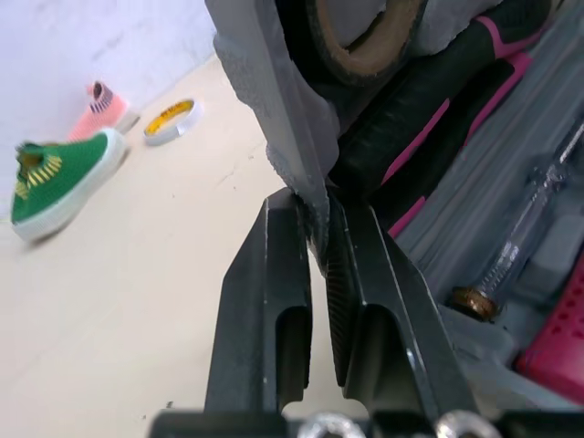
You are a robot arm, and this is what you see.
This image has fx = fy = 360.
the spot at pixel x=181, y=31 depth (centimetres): 61.7
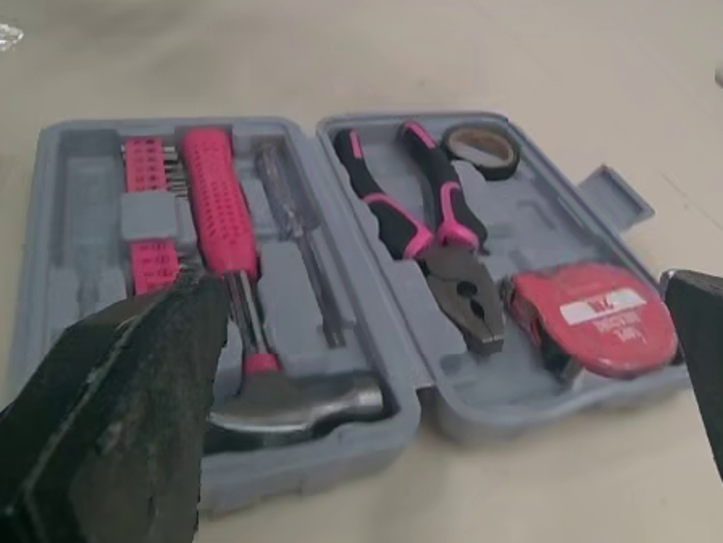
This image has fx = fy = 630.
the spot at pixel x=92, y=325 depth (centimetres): 7.5
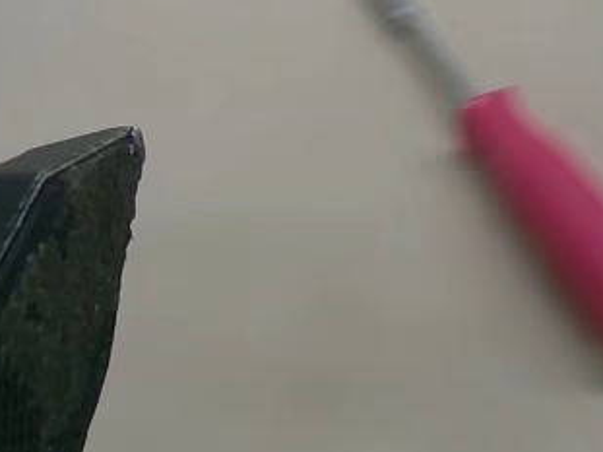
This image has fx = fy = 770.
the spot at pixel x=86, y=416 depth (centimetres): 8.1
